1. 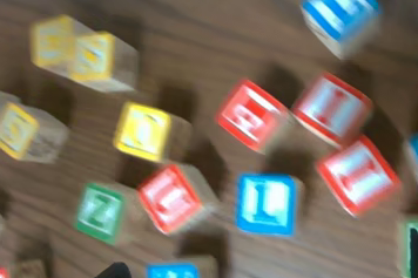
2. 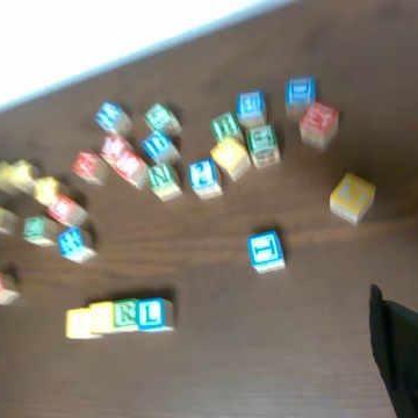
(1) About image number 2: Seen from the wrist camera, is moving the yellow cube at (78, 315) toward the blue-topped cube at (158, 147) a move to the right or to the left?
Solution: right
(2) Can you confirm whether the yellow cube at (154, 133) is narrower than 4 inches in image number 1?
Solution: yep
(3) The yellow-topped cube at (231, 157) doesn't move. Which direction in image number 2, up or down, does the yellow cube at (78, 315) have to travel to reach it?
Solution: up
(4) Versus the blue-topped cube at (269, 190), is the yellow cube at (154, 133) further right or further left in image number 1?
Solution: left
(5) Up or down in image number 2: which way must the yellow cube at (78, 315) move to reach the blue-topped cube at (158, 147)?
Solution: up
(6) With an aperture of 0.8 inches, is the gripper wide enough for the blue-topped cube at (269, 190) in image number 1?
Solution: nope
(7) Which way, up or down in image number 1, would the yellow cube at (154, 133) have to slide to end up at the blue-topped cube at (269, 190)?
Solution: down
